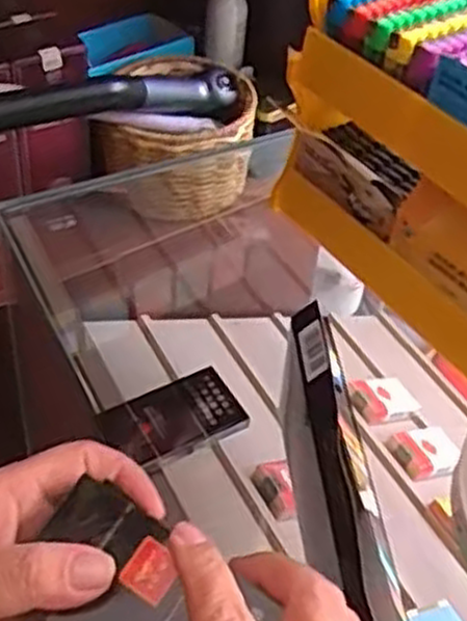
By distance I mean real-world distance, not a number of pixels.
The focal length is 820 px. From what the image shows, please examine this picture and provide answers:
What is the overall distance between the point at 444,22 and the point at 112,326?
0.621 metres

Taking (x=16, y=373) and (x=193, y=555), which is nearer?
(x=193, y=555)

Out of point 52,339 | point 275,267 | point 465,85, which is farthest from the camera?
point 275,267

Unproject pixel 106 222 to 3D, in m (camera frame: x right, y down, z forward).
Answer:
(-0.161, -0.113, 1.031)

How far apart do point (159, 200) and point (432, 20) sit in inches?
19.34

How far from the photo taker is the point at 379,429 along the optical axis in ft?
3.258

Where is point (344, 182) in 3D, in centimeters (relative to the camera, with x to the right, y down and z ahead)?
(9.9, -11.5, 72.0)

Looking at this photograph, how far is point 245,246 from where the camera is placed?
4.024 feet

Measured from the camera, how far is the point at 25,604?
310 mm

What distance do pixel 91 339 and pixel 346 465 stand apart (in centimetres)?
67.7

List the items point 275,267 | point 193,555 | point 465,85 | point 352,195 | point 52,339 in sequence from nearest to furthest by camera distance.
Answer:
1. point 193,555
2. point 465,85
3. point 352,195
4. point 52,339
5. point 275,267

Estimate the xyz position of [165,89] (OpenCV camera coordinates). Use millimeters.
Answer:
(-84, -275, 990)

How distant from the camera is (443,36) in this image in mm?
592

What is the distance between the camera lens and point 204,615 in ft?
0.946

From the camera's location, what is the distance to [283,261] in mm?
1282

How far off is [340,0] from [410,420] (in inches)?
22.40

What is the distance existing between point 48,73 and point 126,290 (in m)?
0.304

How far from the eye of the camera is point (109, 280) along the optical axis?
1030 millimetres

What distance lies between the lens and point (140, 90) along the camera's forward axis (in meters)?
0.925

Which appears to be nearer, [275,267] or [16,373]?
[16,373]

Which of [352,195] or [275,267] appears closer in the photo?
[352,195]

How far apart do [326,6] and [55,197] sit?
1.063 ft

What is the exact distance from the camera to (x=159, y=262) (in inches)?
42.86
